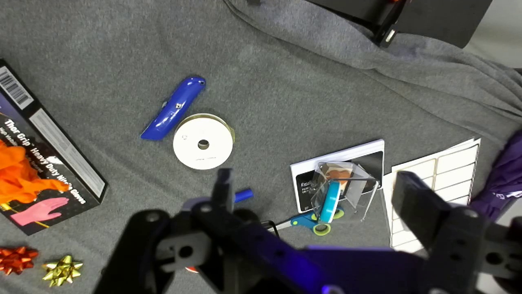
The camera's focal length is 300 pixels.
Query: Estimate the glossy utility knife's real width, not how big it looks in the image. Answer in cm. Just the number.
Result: 3.2
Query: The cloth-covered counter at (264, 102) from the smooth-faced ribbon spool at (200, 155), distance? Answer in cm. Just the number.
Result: 14.8
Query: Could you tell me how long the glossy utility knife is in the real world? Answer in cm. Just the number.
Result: 13.6
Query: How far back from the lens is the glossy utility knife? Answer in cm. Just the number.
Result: 48.6
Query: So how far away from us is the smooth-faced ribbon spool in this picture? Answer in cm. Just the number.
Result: 52.8
